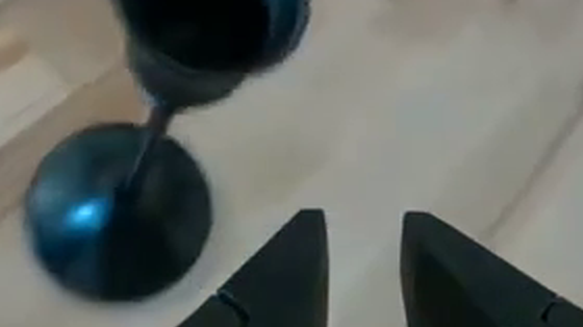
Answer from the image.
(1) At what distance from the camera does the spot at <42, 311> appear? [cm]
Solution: It's about 22.6 cm away.
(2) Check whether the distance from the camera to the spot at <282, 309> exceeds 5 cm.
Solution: yes
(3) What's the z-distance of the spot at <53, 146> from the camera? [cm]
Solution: 23.5 cm.
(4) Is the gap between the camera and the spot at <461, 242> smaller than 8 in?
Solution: yes
